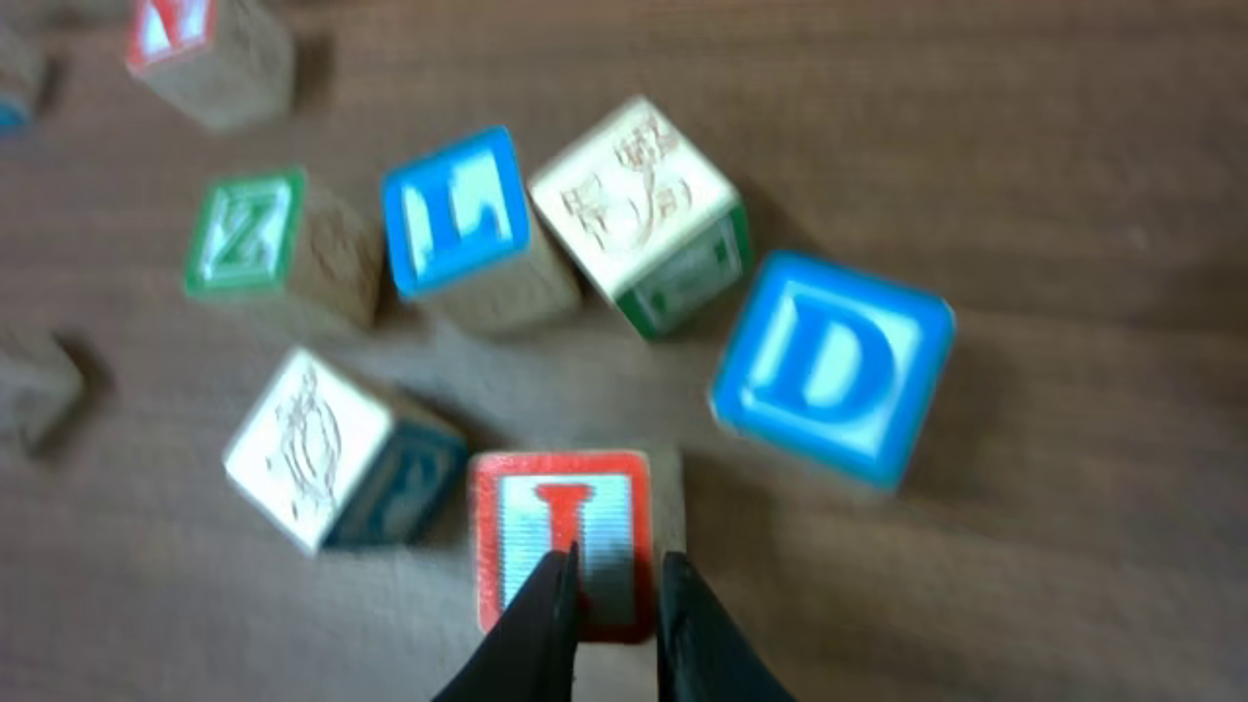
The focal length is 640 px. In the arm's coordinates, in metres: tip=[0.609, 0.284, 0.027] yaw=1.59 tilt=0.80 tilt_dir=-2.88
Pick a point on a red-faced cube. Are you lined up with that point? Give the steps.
Red-faced cube: pixel (595, 498)
Going straight down, the gripper lands at: (616, 581)
Offset right in the image ≈ -0.001 m
Offset up in the image ≈ 0.011 m
Image right, in the arm's axes = (cos(yaw), sin(yaw)) = (cos(1.59), sin(1.59)) = (-0.019, 1.000)
Image up, in the arm's axes = (-sin(yaw), cos(yaw)) = (-1.000, -0.019)
Move = offset right * image right + offset up * image up = -0.001 * (-0.019, 1.000) + 0.011 * (-1.000, -0.019) = (-0.011, -0.001) m
New position = tip + move = (0.609, 0.284) + (-0.011, -0.001) = (0.598, 0.283) m
Distance to move = sqrt((-0.011)^2 + (-0.001)^2) = 0.011 m
Lined up (within 0.02 m)? 0.011 < 0.02, so yes
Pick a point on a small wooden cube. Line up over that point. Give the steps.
Small wooden cube: pixel (209, 55)
Going straight down, the gripper lands at: (616, 581)
Offset right in the image ≈ -0.121 m
Offset up in the image ≈ 0.137 m
Image right, in the arm's axes = (cos(yaw), sin(yaw)) = (cos(1.59), sin(1.59)) = (-0.019, 1.000)
Image up, in the arm's axes = (-sin(yaw), cos(yaw)) = (-1.000, -0.019)
Move = offset right * image right + offset up * image up = -0.121 * (-0.019, 1.000) + 0.137 * (-1.000, -0.019) = (-0.135, -0.124) m
New position = tip + move = (0.609, 0.284) + (-0.135, -0.124) = (0.474, 0.160) m
Distance to move = sqrt((-0.135)^2 + (-0.124)^2) = 0.183 m
Lined up before moving (within 0.02 m)? 0.183 >= 0.02, so no
